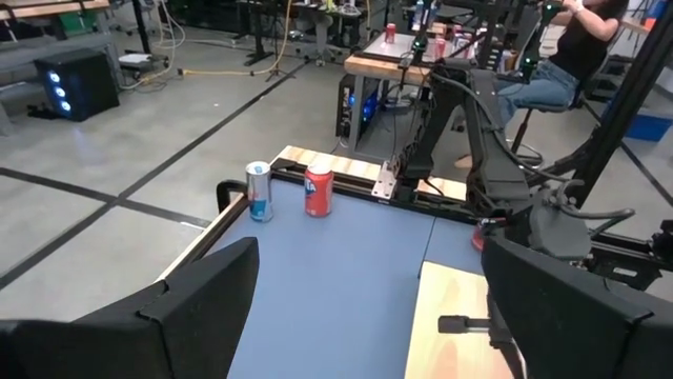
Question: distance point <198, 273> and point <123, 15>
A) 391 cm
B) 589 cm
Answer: B

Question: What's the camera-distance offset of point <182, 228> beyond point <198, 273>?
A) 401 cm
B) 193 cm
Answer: B

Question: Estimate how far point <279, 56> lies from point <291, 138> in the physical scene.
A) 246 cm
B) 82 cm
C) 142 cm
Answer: A

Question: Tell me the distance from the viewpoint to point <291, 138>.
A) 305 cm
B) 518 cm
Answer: A

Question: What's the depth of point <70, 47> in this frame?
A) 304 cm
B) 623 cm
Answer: A

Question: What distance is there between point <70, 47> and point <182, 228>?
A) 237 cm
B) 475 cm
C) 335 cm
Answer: A

